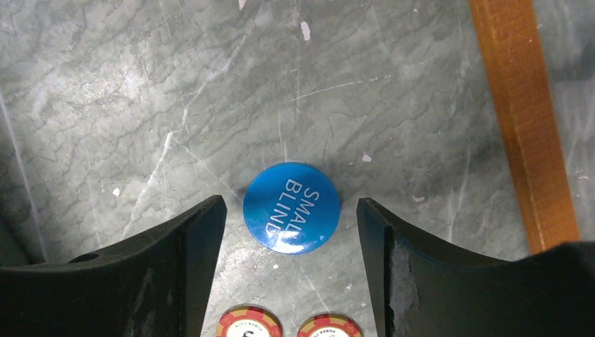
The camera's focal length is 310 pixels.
distance between the point at (348, 239) and the point at (261, 199) (inches): 2.1
lens-to-point at (29, 184) distance (inches): 6.4
estimated 3D distance, the point at (190, 71) to the point at (408, 73) (inches): 4.1
distance from the point at (29, 184) to the point at (290, 255) (inches): 5.8
camera proximity the point at (408, 73) vs the point at (290, 255): point at (408, 73)
